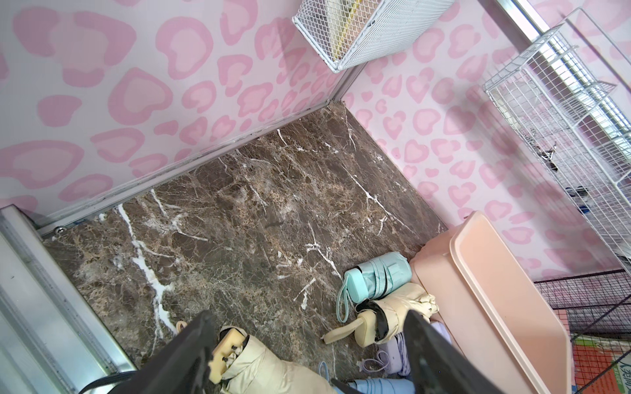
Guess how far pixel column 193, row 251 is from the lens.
Maybe 32.0cm.

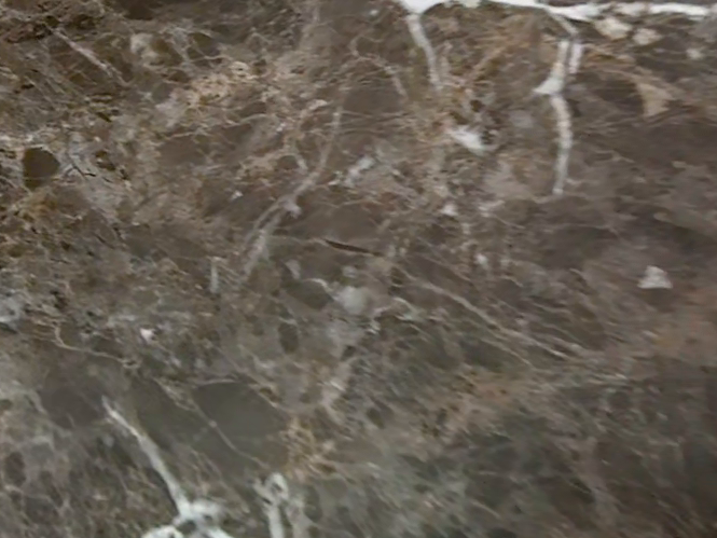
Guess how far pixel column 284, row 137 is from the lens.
Maybe 29.2cm.

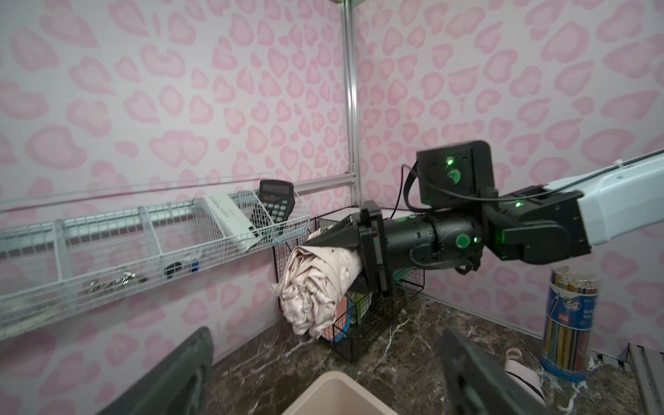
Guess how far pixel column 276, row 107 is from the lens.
Maybe 70.2cm.

